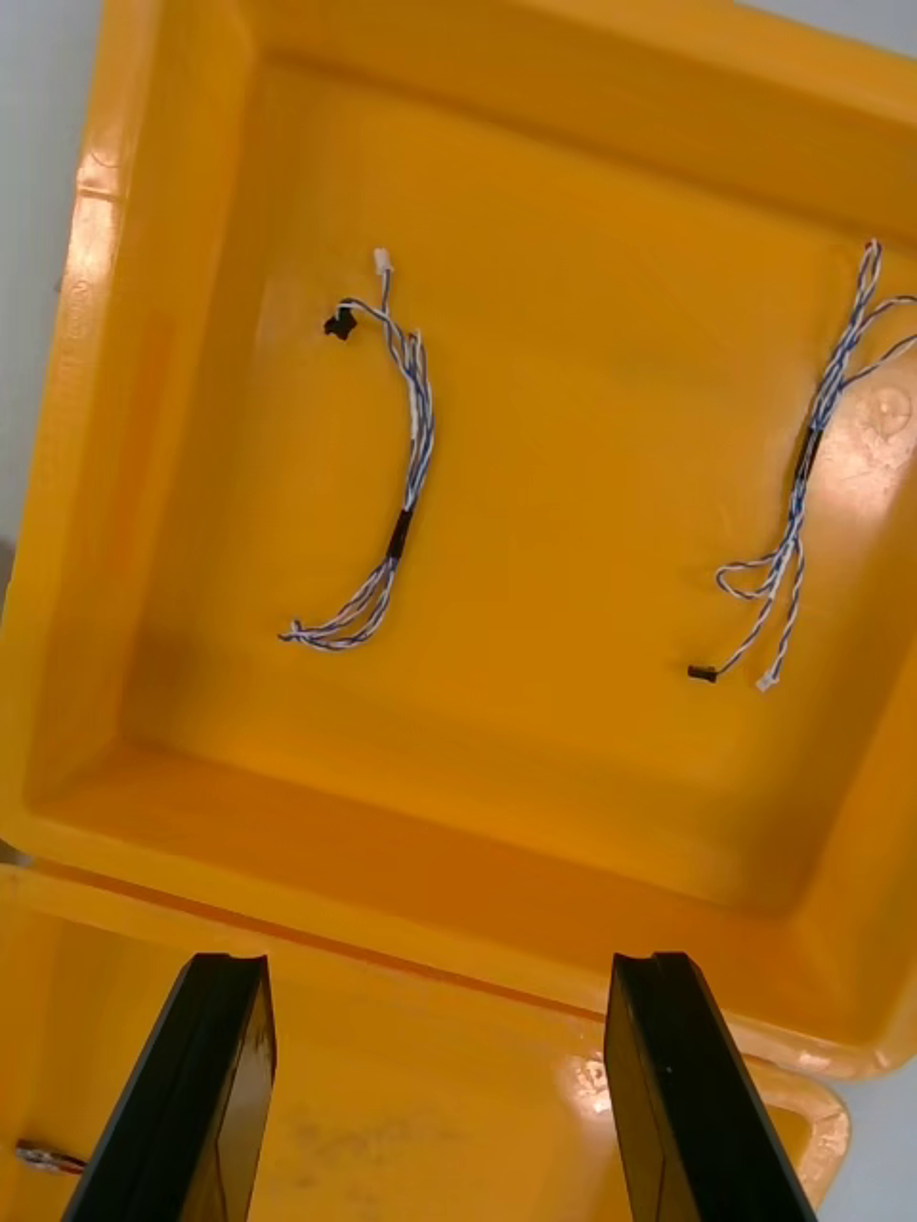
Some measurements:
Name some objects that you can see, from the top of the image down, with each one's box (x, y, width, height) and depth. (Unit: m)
1. yellow plastic bin: [0, 0, 917, 1075]; 0.269 m
2. blue white cable: [688, 239, 229, 452]; 0.285 m
3. blue white cable: [279, 250, 157, 403]; 0.301 m
4. yellow plastic bin: [0, 867, 850, 355]; 0.350 m

